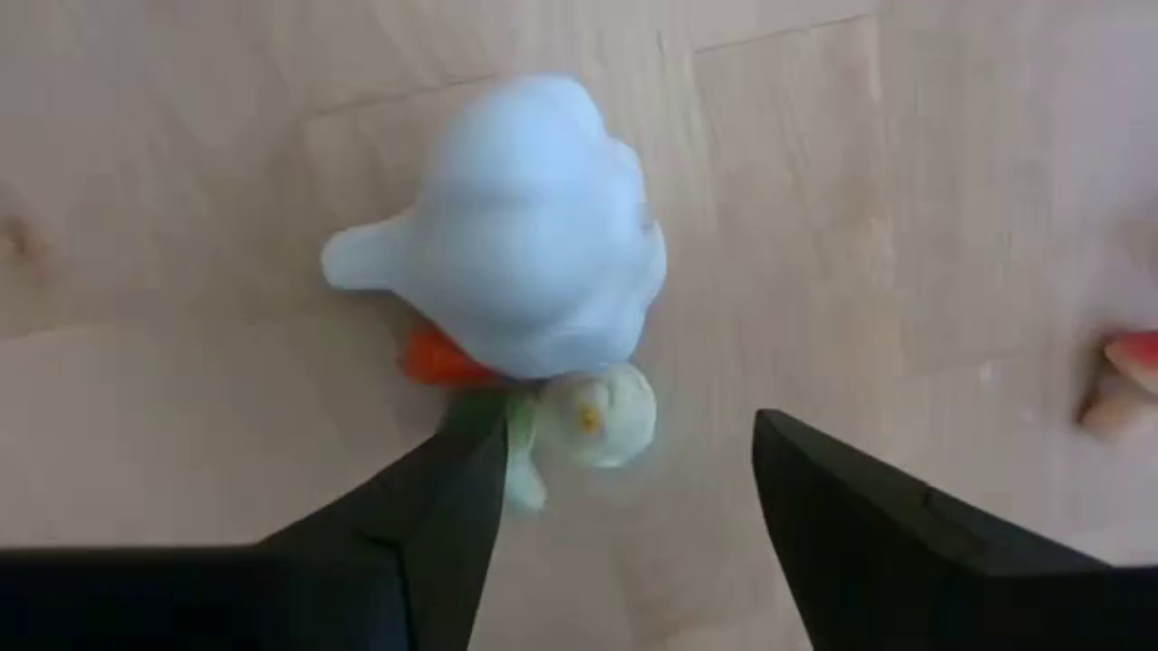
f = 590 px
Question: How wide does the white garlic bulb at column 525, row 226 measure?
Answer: The true width of the white garlic bulb at column 525, row 226 is 5.1 centimeters.

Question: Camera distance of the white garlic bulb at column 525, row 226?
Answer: Relative to the camera, the white garlic bulb at column 525, row 226 sits at a depth of 9.5 centimeters.

